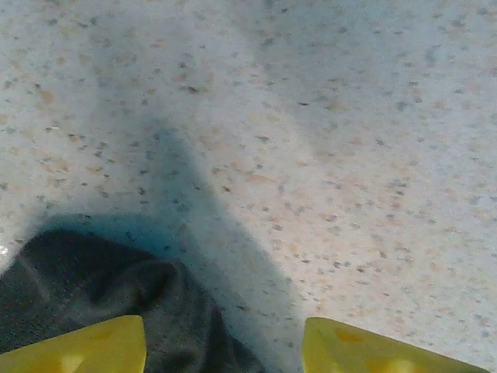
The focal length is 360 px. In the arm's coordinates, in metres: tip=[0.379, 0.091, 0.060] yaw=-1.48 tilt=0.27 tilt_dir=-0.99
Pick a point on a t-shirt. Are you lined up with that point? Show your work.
T-shirt: pixel (108, 297)
Where the gripper would land: (194, 249)
Offset right in the image ~ -0.030 m
Offset up in the image ~ -0.001 m
Image right, in the arm's axes = (cos(yaw), sin(yaw)) = (cos(-1.48), sin(-1.48)) = (0.091, -0.996)
Image up, in the arm's axes = (-sin(yaw), cos(yaw)) = (0.996, 0.091)
Move = offset right * image right + offset up * image up = -0.030 * (0.091, -0.996) + (-0.001) * (0.996, 0.091) = (-0.004, 0.030) m
New position = tip + move = (0.379, 0.091) + (-0.004, 0.030) = (0.375, 0.121) m
Length of the move = sqrt((-0.004)**2 + 0.030**2) = 0.030 m
Lined up (within 0.02 m)? 0.030 >= 0.02, so no
